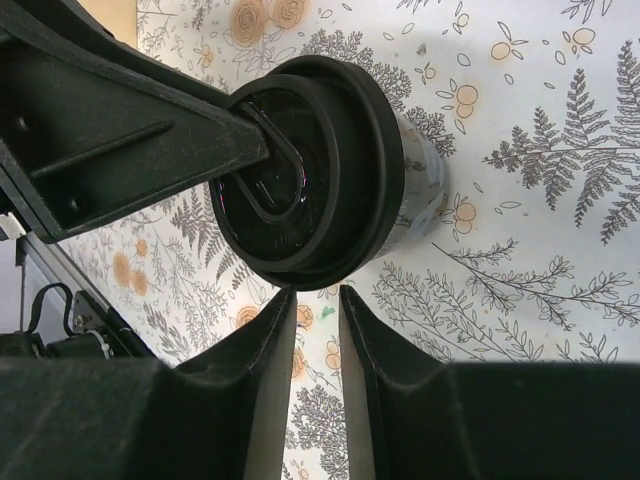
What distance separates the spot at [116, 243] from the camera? The spot at [116, 243] sits about 44.6 centimetres away.
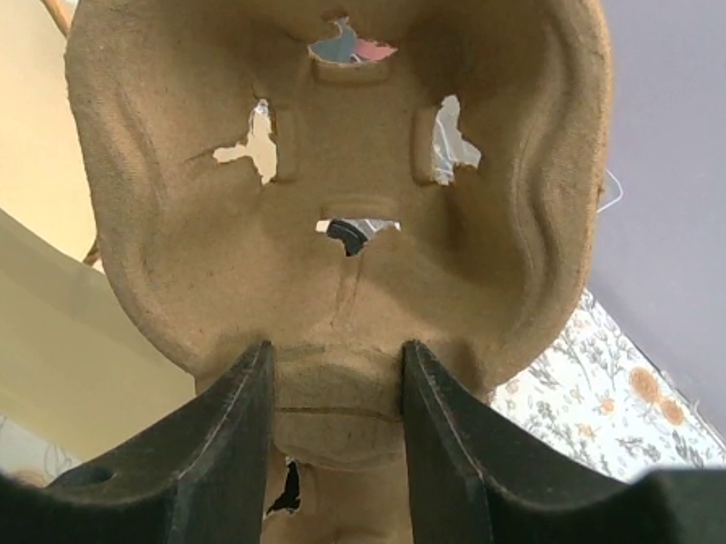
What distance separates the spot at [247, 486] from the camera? The spot at [247, 486] sits about 10.3 centimetres away.
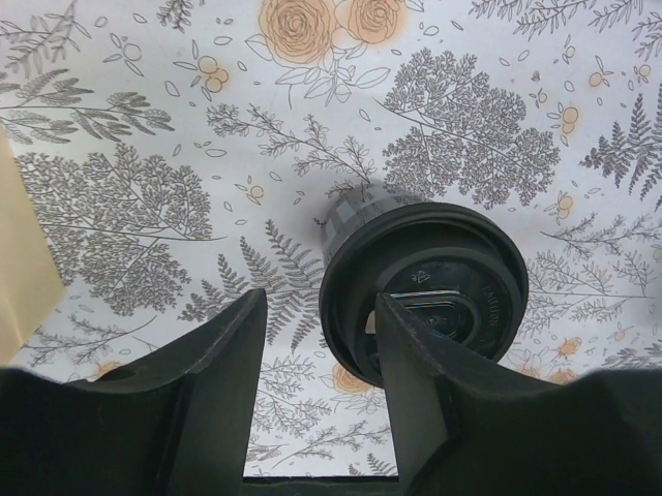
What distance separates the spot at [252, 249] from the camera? The spot at [252, 249] sits about 25.6 centimetres away.
